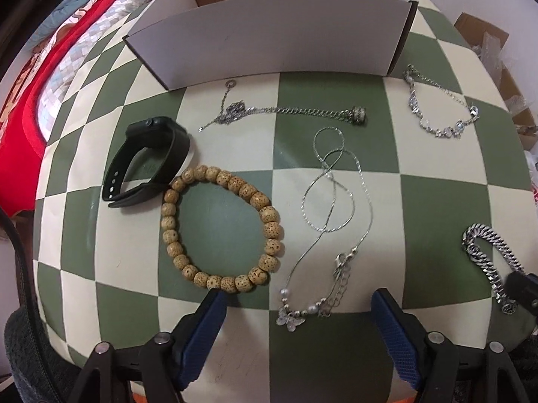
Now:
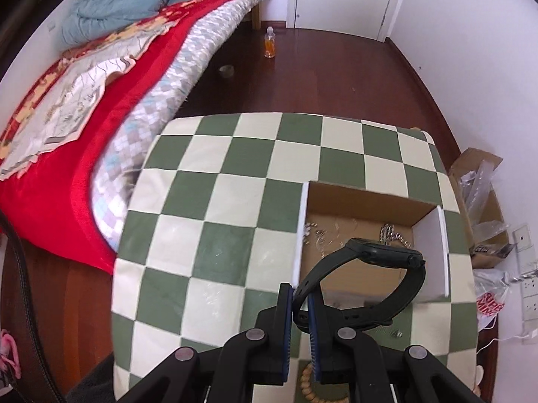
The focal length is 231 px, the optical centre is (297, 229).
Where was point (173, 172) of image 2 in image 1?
[98, 56]
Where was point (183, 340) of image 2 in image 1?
[67, 195]
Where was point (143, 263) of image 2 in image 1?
[59, 137]
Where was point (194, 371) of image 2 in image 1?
on the gripper
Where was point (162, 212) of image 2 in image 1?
[81, 87]
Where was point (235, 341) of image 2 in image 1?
on the gripper
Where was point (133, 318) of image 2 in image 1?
[44, 195]
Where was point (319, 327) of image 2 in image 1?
on the gripper
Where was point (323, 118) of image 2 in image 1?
out of view
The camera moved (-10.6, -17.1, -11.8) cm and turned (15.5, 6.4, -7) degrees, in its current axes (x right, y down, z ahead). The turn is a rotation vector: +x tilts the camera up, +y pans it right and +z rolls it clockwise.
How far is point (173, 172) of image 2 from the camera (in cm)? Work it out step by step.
In image 1: (98, 56)
Lens distortion: too large to triangulate
Depth by eye ≈ 33.3 cm
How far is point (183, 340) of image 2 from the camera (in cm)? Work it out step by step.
In image 1: (67, 195)
Lens distortion: too large to triangulate
Depth by eye ≈ 24.5 cm
